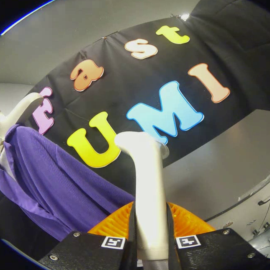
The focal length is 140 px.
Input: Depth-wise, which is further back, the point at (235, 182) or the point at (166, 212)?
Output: The point at (235, 182).
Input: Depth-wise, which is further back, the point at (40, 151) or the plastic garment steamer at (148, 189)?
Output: The point at (40, 151).
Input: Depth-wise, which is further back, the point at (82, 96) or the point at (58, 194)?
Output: The point at (82, 96).
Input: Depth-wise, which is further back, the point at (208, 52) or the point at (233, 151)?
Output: The point at (208, 52).
